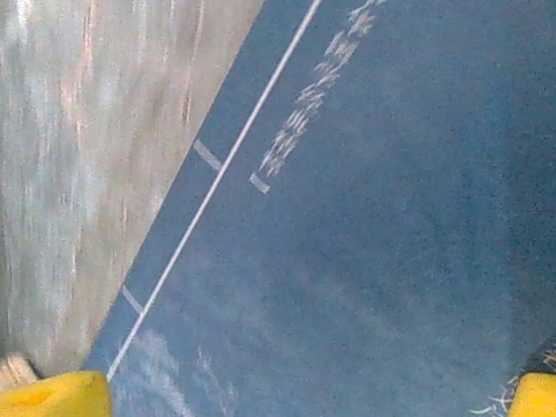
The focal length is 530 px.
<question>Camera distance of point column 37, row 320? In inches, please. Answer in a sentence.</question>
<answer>The camera is separated from point column 37, row 320 by 7.2 inches.</answer>
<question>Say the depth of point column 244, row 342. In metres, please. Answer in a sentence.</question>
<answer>The depth of point column 244, row 342 is 0.131 metres.</answer>
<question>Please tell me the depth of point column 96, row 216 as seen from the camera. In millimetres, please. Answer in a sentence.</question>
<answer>From where the picture was taken, point column 96, row 216 is about 151 millimetres away.</answer>
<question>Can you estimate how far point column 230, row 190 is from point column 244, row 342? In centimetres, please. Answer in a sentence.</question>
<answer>A string stretched from point column 244, row 342 to point column 230, row 190 would measure 3.8 centimetres.</answer>
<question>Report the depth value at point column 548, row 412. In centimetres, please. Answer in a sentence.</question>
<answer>From where the picture was taken, point column 548, row 412 is about 7.9 centimetres away.</answer>
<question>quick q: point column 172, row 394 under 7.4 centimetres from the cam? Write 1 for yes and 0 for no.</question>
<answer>0</answer>
